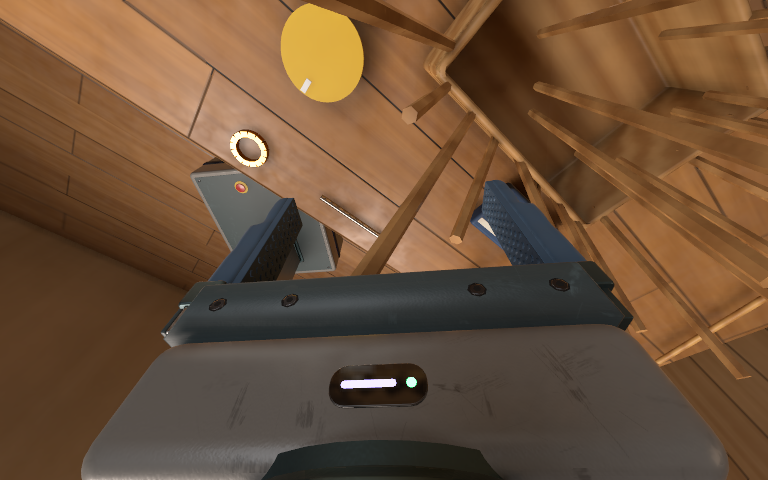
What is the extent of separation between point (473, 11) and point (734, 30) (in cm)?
18.8

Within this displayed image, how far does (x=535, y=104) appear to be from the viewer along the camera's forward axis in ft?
1.229

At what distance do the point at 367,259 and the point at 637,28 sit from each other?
45.7 centimetres

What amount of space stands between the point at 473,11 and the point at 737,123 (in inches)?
9.68

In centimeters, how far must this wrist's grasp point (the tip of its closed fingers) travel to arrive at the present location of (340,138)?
29.5

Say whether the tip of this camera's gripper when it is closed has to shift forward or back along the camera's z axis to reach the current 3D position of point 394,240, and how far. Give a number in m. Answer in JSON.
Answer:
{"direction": "back", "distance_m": 0.037}

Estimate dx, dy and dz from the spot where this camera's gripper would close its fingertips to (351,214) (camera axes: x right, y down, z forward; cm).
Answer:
(-6.2, -2.5, 32.6)

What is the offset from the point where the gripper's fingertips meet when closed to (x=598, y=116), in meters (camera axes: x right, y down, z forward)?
(0.301, -0.154, 0.220)

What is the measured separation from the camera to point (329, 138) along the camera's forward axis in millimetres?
416

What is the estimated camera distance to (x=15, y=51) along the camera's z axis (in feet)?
3.198

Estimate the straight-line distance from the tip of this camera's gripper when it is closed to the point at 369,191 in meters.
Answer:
0.312

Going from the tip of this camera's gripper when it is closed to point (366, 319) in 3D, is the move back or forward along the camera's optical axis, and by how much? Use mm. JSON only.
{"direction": "back", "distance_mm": 96}

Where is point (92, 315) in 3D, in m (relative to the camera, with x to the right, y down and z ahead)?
(-1.449, 0.375, 1.340)

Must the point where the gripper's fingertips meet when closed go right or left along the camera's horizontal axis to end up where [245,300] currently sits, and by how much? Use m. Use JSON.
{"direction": "left", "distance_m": 0.042}

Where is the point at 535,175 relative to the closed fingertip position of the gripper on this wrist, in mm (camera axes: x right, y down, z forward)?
(171, -53, 147)

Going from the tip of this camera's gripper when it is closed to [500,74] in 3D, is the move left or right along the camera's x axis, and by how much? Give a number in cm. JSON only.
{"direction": "right", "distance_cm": 15.0}

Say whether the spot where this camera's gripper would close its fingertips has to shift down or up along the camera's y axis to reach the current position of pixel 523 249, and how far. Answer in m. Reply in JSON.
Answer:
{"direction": "down", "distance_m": 0.025}

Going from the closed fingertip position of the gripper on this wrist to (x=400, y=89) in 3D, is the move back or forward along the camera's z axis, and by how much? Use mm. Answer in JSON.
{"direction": "forward", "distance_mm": 213}

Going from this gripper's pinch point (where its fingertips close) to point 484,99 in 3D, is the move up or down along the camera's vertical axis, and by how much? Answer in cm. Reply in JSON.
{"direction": "up", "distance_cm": 17.2}

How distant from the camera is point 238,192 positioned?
1003mm
